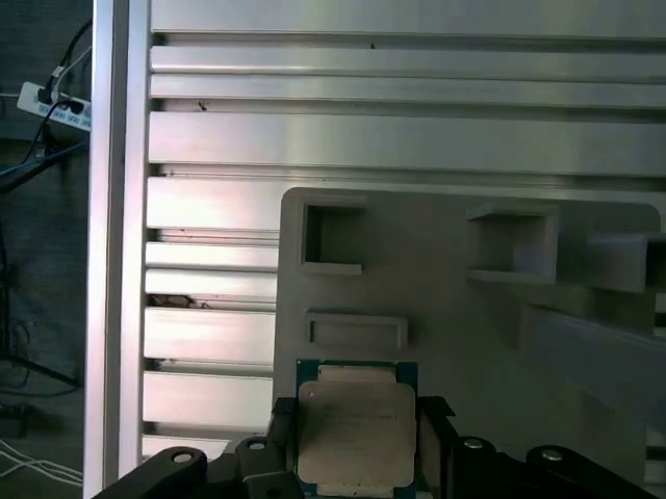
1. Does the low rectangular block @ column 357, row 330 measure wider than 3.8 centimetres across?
nope
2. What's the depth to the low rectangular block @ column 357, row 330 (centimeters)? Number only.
22.8
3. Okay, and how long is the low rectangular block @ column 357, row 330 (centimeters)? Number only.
5.5
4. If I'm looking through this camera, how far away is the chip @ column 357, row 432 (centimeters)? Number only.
14.9
